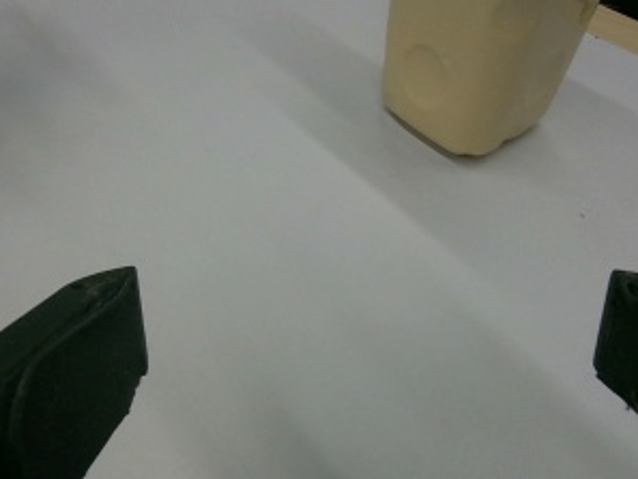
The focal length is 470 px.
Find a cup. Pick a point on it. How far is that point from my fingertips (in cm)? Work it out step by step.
Where the fingertips would meet: at (367, 282), depth: about 11.2 cm
Cup: at (480, 67), depth: about 21.4 cm
Forward = object depth - fingertip depth = 21.4 - 11.2 = 10.2 cm
Right of the fingertips: about 6.0 cm
Down from the fingertips: about -9.3 cm
Straight-line distance = sqrt(forward^2 + right^2 + down^2) = sqrt(10.2^2 + 6.0^2 + (-9.3)^2) = 15.1 cm
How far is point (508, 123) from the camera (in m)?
0.247
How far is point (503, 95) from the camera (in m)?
0.226
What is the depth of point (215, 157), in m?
0.264
